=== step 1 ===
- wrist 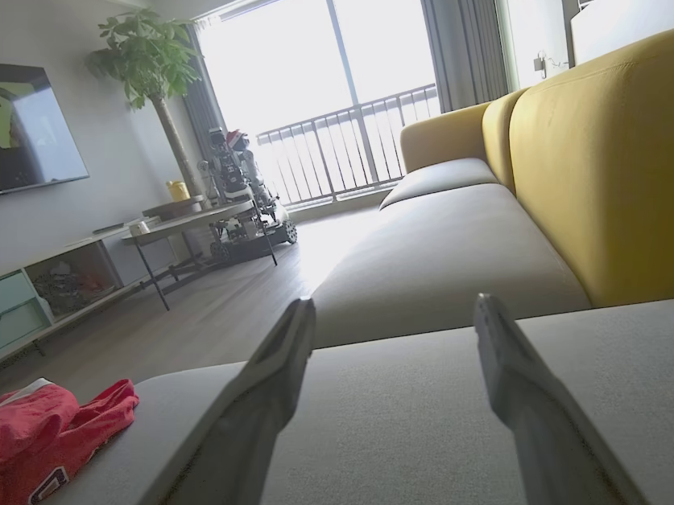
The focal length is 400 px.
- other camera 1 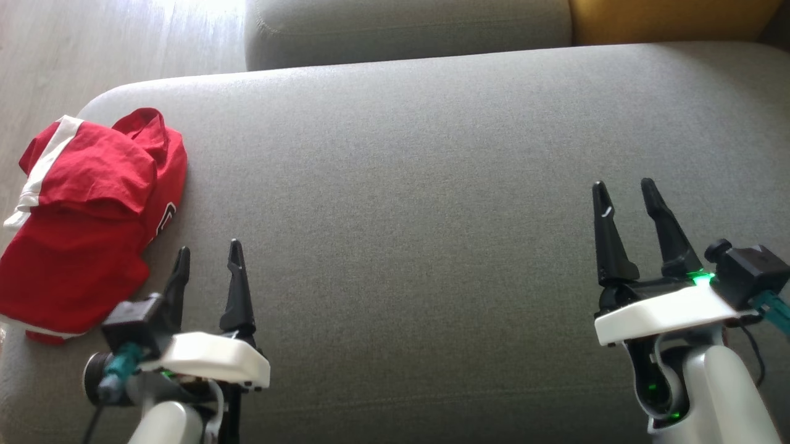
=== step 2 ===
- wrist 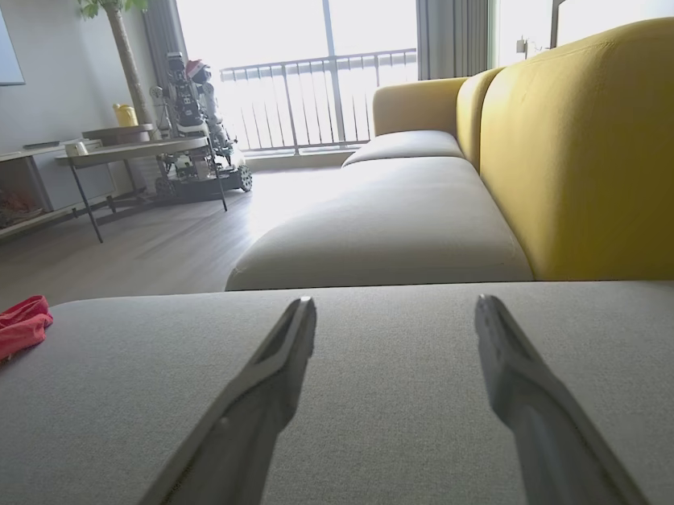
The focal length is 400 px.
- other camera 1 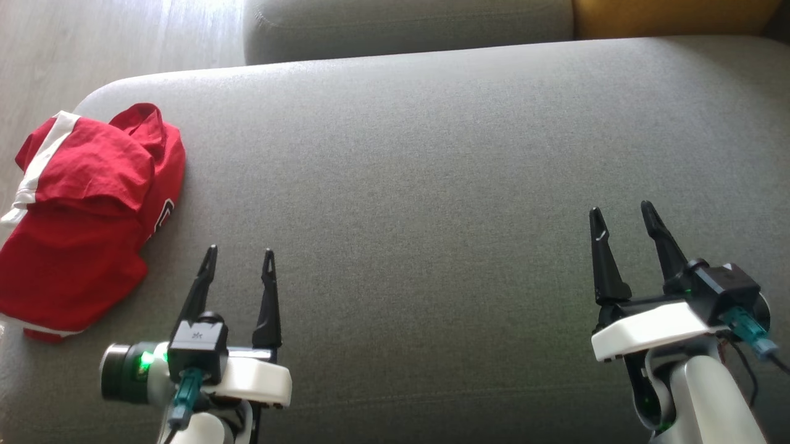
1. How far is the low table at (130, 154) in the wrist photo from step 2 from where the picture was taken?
7.3 ft
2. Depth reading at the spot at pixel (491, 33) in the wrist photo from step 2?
8.7 ft
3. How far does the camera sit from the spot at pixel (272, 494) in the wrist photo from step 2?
0.8 ft
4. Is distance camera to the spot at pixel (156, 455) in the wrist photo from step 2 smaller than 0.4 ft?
no
